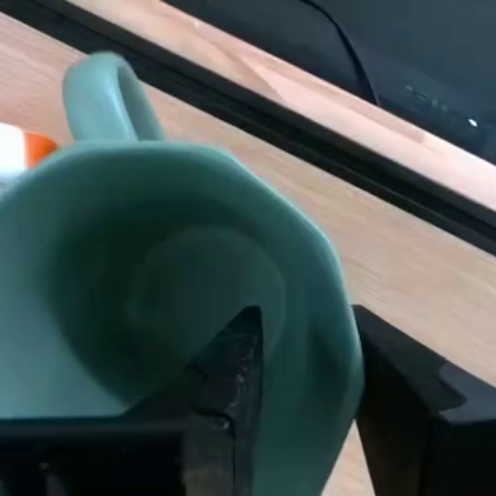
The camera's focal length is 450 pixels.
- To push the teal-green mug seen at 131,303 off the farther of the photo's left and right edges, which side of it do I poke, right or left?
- left
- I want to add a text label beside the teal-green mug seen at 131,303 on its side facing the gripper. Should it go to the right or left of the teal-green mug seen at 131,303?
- right
